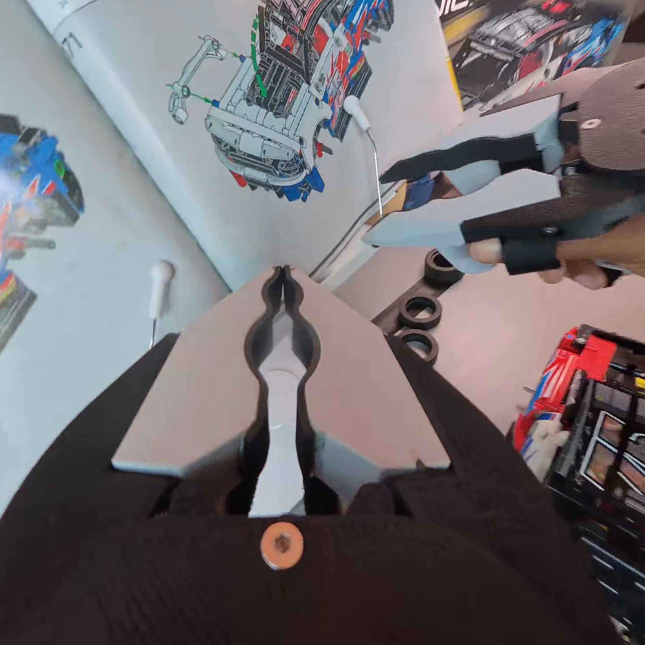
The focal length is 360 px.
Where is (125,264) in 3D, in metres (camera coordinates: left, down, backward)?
(0.089, -0.027, -0.147)

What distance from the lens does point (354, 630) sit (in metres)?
0.05

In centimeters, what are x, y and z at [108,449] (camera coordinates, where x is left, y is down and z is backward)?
(4.1, 2.3, -6.4)

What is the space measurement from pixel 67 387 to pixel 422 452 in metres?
0.14

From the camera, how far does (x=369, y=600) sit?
0.159 ft

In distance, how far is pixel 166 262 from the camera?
15.7 cm

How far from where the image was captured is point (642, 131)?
0.504 feet

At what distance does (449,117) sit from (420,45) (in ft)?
0.18

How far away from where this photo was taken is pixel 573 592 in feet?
0.18

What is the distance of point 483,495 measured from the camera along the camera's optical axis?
6.6 centimetres

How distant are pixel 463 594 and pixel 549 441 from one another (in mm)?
254

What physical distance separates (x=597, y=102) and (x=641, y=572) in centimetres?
21.3

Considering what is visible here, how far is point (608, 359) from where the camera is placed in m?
0.29

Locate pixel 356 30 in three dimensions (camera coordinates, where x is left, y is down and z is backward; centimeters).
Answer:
(-1.9, -18.1, -21.0)

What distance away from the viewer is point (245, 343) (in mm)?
92

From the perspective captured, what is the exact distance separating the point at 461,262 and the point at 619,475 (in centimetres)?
14.7

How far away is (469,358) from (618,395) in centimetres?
11.6

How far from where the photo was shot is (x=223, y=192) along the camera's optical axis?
0.17 meters
